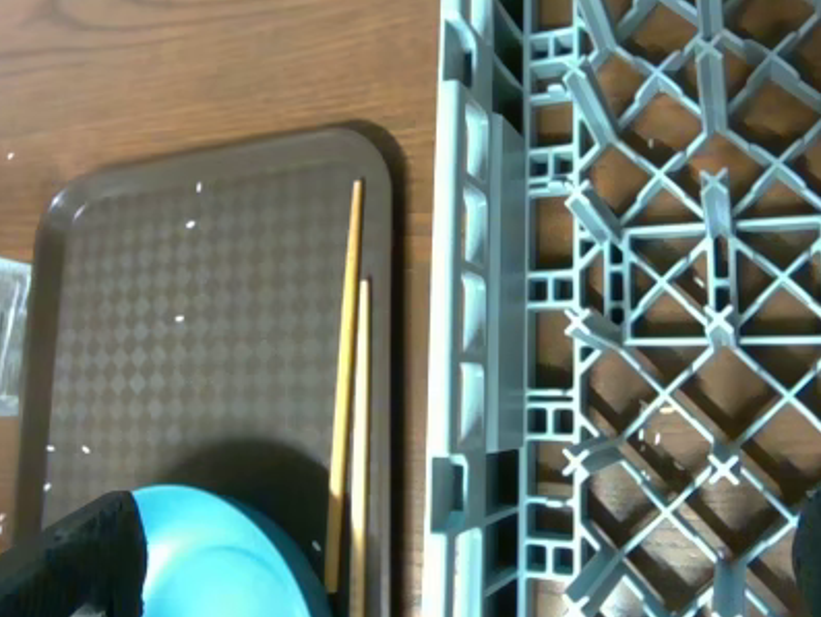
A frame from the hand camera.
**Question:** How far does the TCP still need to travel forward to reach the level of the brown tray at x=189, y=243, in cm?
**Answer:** About 35.7cm, forward only.

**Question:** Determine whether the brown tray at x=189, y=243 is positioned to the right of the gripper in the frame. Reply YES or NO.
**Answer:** NO.

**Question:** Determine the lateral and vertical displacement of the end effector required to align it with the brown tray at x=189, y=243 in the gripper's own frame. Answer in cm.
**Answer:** The gripper should go 19.7cm to the left and 8.2cm down.

